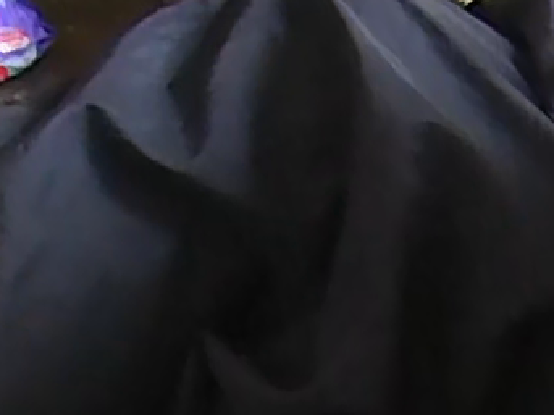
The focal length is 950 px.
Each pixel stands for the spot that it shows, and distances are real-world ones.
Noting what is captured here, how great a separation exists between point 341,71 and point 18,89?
0.339m

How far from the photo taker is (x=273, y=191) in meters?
0.347

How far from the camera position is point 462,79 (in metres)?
0.347

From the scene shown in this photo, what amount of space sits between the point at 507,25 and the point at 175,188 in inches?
5.91

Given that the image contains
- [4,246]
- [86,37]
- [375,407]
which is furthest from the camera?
[86,37]

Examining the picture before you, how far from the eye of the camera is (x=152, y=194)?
35.2 cm

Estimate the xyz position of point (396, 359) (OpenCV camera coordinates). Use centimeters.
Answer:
(3.8, 4.9, 31.2)

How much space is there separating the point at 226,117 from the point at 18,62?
12.45 inches

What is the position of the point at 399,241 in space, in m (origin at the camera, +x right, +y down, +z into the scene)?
(0.040, 0.011, 0.319)

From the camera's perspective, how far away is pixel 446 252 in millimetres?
318

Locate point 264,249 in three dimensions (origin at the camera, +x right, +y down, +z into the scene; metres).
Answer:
(-0.005, 0.015, 0.352)

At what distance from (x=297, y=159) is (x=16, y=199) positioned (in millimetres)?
104

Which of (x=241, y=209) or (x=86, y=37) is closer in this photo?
(x=241, y=209)

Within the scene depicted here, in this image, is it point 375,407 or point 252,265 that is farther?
point 252,265

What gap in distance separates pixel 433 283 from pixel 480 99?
7.3 centimetres

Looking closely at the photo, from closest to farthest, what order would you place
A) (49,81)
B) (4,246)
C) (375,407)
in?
(375,407), (4,246), (49,81)

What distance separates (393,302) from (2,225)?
0.471ft

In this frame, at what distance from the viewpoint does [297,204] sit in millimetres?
346

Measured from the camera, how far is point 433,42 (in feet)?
1.169

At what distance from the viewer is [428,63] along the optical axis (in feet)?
1.142

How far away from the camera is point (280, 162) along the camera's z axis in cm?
34.4

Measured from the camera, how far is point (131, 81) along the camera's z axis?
0.361 metres
